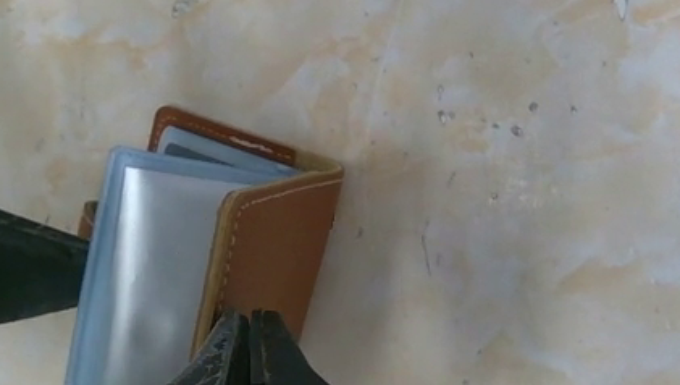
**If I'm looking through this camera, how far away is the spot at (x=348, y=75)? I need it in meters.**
0.216 meters

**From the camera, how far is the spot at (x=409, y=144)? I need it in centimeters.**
20.9 centimeters

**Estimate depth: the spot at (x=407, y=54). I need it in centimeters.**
20.8 centimeters

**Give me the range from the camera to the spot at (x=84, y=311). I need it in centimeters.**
18.0 centimeters

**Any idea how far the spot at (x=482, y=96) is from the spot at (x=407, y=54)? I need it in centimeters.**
2.5 centimeters

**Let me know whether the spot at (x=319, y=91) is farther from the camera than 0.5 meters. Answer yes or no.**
No

